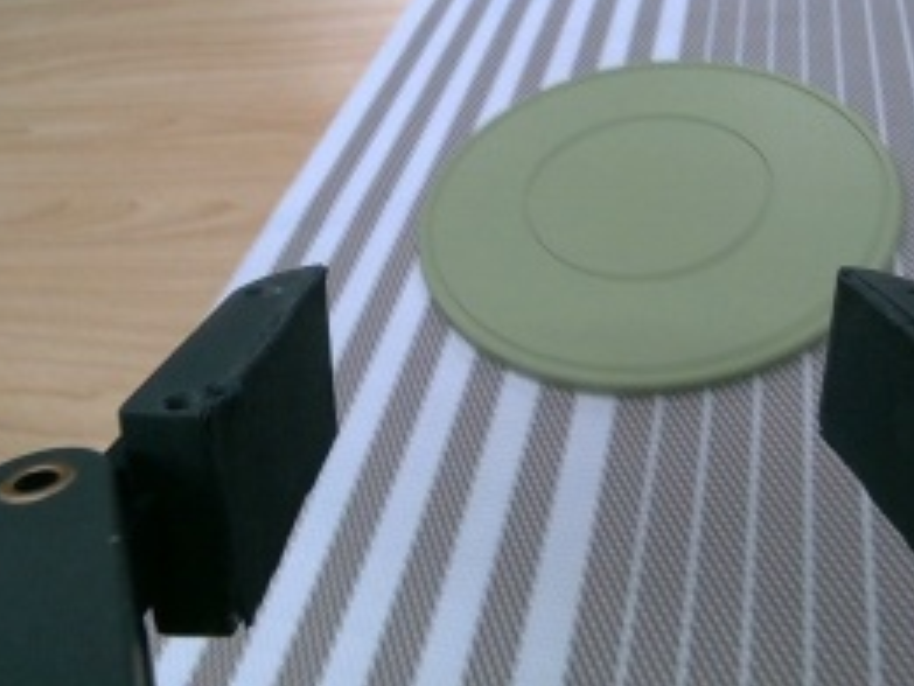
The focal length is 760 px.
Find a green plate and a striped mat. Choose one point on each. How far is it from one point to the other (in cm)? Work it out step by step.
Green plate: at (663, 222), depth ≈ 25.0 cm
Striped mat: at (688, 547), depth ≈ 18.0 cm
Difference in the image plane ≈ 8.2 cm
Depth difference = 25.0 - 18.0 = 7.0 cm
Distance = √(difference in the image plane² + depth difference²) = √(8.2² + 7.0²) = 10.8 cm
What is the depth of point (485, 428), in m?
0.215
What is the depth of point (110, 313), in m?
0.287
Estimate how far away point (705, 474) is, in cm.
19.2
